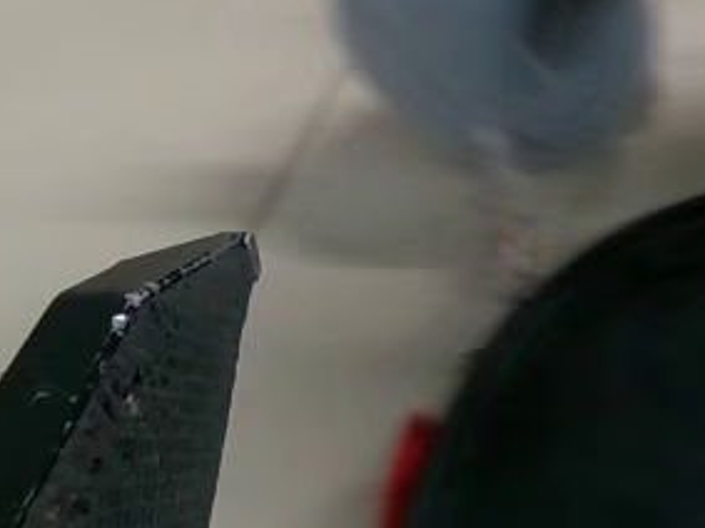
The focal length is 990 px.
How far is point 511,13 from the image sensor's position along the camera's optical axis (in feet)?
0.65

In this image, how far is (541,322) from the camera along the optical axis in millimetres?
184

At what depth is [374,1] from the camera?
0.684 ft

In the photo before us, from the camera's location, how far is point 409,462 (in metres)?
0.18

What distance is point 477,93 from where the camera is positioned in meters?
0.21

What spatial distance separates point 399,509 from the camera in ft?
0.56

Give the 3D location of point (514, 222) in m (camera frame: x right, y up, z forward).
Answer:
(0.036, 0.009, 0.218)

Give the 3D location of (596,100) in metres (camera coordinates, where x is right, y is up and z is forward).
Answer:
(0.052, 0.035, 0.205)

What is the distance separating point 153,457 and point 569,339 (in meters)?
0.12

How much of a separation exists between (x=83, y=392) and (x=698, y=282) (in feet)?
0.46

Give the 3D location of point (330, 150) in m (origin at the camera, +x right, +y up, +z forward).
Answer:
(-0.006, 0.030, 0.260)

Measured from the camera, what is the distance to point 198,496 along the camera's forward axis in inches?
3.47

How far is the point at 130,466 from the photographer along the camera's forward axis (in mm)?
75

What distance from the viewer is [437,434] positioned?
0.17 m
